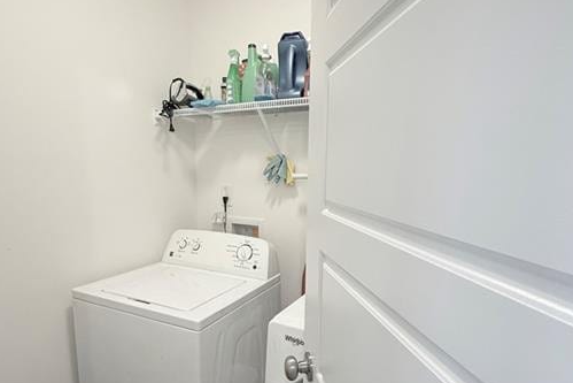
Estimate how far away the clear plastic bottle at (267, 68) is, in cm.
190.7
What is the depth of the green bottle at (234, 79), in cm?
197.7
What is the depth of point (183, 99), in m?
2.145
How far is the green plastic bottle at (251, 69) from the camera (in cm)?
188.7
